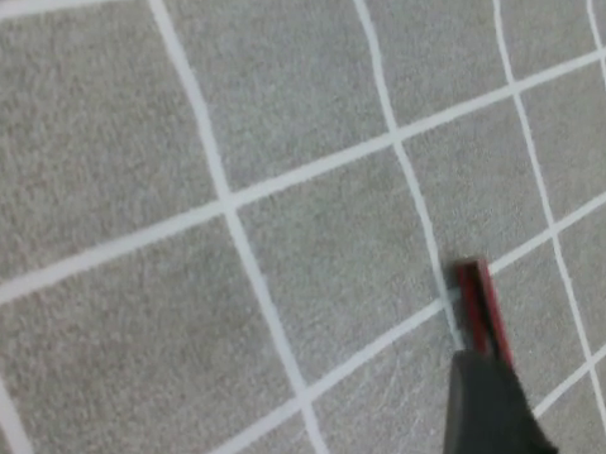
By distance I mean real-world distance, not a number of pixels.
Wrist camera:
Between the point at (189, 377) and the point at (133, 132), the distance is 1.7 inches.
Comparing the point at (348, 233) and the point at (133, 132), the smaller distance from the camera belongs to the point at (133, 132).
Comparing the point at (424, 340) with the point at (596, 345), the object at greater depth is the point at (596, 345).
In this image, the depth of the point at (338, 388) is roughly 5.9 inches.
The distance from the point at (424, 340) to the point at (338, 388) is 1.0 inches.
